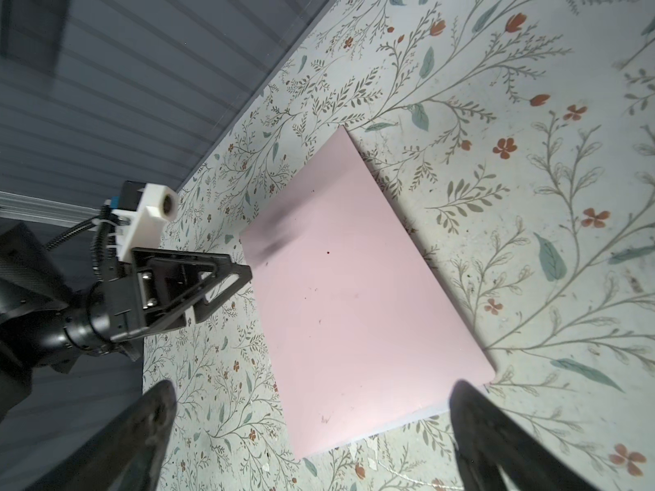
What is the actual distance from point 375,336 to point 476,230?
0.138 meters

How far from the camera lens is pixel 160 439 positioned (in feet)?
0.271

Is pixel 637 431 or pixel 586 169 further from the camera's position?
pixel 586 169

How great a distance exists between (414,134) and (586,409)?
0.247m

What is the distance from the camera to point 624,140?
19.4 cm

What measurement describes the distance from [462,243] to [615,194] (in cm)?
9.8

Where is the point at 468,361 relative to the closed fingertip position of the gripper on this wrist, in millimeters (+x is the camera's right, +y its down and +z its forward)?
(123, 42, 143)

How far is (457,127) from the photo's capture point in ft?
0.873

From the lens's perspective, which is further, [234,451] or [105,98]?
[105,98]

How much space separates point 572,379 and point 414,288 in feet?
0.401

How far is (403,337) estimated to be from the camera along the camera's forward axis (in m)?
0.276

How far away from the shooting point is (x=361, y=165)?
1.096 feet

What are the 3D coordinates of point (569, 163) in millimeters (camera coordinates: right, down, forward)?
(178, -57, 211)

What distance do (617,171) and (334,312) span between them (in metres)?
0.265

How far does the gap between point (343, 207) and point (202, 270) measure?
0.582ft

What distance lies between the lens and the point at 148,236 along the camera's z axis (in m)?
0.260

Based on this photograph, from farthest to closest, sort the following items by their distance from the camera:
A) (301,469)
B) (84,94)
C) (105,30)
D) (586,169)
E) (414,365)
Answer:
(84,94) → (105,30) → (301,469) → (414,365) → (586,169)

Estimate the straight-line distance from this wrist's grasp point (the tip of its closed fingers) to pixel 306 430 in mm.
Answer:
294

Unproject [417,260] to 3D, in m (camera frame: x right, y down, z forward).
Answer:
(0.088, 0.013, 0.276)

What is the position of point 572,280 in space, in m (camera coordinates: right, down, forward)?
(0.172, 0.023, 0.202)

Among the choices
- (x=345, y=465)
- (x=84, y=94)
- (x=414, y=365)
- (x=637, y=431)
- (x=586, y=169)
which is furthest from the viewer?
(x=84, y=94)

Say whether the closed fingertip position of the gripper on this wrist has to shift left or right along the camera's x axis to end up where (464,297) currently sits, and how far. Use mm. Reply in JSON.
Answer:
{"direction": "right", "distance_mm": 124}

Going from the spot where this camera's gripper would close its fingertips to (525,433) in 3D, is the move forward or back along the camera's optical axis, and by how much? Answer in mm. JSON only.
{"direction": "back", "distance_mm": 21}

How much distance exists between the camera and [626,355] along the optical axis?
183mm

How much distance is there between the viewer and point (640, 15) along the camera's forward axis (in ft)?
0.640

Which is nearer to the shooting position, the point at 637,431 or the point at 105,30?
the point at 637,431

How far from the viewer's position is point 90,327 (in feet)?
0.766
